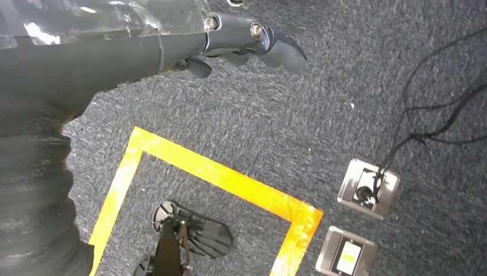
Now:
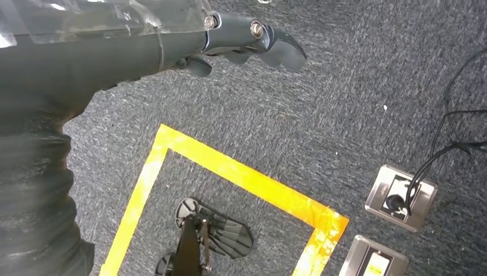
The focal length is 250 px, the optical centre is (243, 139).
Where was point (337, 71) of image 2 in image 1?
[308, 71]
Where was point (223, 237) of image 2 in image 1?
[202, 238]
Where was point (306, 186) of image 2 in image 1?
[283, 183]
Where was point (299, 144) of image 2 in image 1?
[274, 142]
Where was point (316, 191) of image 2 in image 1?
[291, 187]
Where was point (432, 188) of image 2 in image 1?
[396, 178]
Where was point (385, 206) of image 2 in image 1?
[355, 197]
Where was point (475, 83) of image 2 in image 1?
[427, 82]
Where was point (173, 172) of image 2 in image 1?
[148, 175]
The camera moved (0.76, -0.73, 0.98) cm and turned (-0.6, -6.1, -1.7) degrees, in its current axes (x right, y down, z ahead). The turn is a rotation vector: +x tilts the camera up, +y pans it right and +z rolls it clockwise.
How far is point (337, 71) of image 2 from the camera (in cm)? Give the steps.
Match in image 1: (308, 71)
Lens distortion: small
With the camera's turn undone = (308, 71) rotated by (0.6, 6.1, 1.7) degrees = (340, 68)
Disparity in x = 340 − 337 = 3 px, too small to triangulate
Depth ≈ 58.1 cm
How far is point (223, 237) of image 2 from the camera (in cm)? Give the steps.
Match in image 1: (202, 238)
Lens distortion: small
With the camera's turn undone = (202, 238) rotated by (0.6, 6.1, 1.7) degrees = (226, 233)
Disparity in y = 233 − 237 = -4 px, too small to triangulate
Depth ≈ 62.6 cm
